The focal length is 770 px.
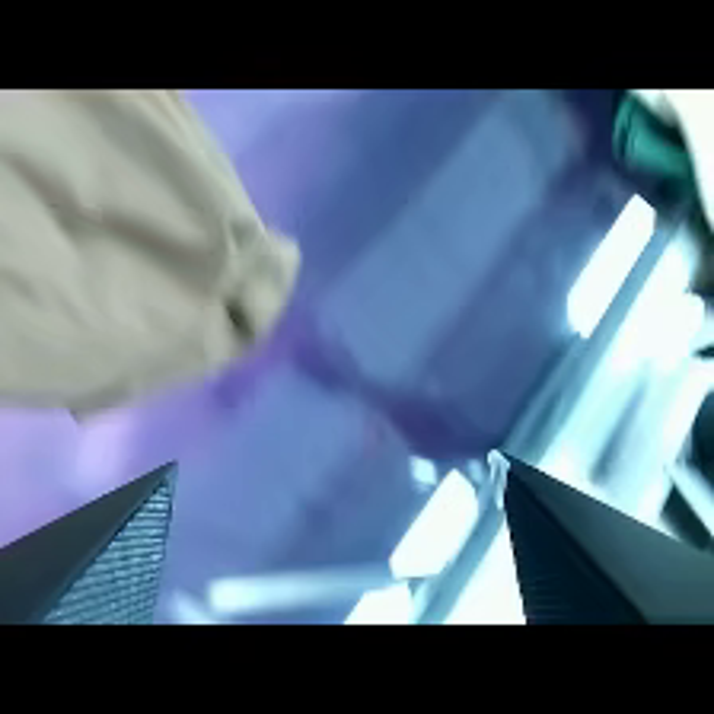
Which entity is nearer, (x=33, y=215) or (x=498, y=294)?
(x=33, y=215)

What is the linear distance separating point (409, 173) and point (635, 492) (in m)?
0.317

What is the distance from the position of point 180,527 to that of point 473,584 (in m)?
0.223

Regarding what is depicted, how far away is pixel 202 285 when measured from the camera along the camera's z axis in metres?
0.410

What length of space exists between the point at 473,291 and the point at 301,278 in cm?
14.3

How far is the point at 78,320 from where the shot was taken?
14.62 inches

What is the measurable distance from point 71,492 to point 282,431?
4.78 inches

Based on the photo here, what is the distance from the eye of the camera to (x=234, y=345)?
0.421m

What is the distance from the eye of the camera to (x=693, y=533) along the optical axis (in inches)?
25.78

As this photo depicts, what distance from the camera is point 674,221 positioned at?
0.680 m

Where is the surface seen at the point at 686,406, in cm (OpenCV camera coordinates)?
(30.1, 3.2, 65.1)

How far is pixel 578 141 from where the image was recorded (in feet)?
1.967

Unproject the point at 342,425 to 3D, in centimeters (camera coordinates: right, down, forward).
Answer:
(0.6, 3.4, 46.6)

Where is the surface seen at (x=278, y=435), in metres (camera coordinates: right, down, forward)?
(-0.031, 0.038, 0.438)

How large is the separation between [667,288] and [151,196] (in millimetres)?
476

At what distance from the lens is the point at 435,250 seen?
0.511m

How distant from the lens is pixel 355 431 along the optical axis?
47.2 centimetres

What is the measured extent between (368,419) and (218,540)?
12.2 centimetres

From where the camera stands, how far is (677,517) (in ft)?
2.104

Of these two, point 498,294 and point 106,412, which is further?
point 498,294

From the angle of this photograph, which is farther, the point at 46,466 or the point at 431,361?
the point at 431,361
